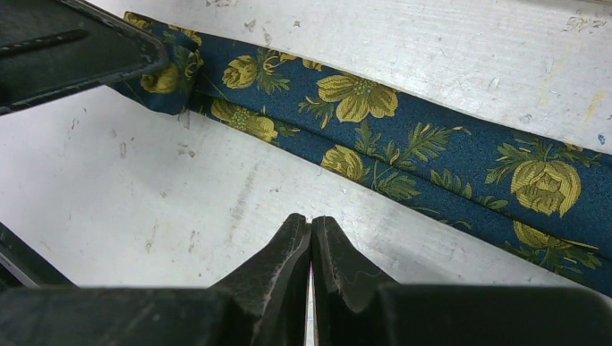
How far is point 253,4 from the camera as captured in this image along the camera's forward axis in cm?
23.9

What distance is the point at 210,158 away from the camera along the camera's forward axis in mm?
244

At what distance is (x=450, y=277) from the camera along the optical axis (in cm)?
17.6

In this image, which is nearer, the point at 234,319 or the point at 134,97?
the point at 234,319

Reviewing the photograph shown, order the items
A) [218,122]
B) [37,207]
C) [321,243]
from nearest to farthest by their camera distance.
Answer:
1. [321,243]
2. [218,122]
3. [37,207]

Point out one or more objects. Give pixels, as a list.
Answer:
- tie (443, 153)

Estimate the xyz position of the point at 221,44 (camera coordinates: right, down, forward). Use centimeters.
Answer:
(-5.0, -7.6, 23.2)

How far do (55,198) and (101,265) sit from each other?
0.076 meters

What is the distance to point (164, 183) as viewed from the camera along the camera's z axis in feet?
0.851

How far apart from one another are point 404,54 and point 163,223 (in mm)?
182

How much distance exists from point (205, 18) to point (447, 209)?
19.4 cm

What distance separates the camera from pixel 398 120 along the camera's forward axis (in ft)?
0.583

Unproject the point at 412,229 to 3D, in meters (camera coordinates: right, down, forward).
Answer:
(0.052, 0.027, 0.185)

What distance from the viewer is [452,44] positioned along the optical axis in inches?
7.23

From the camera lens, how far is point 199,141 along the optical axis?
0.249 meters

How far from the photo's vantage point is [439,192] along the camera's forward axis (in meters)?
0.172

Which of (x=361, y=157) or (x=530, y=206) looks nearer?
(x=530, y=206)

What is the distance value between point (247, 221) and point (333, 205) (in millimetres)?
55
